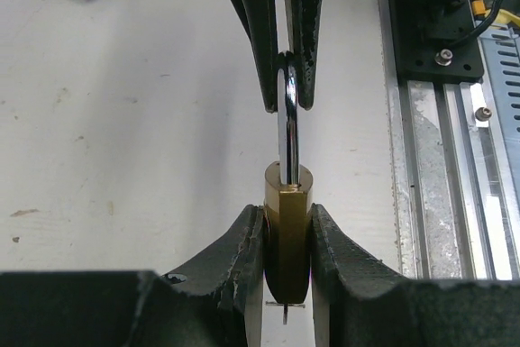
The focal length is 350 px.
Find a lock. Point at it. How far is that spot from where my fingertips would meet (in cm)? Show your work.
Where the fingertips would meet: pixel (289, 214), depth ≈ 14.9 cm
Lock: pixel (287, 178), depth ≈ 11.4 cm
Ahead = object depth - fingertip depth = 11.4 - 14.9 = -3.5 cm
Right of the fingertips ≈ -0.1 cm
Down from the fingertips ≈ -1.6 cm
Distance = sqrt(ahead^2 + right^2 + down^2) = sqrt((-3.5)^2 + (-0.1)^2 + (-1.6)^2) = 3.8 cm
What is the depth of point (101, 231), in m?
0.213
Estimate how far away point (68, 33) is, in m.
0.269
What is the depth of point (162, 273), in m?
0.206
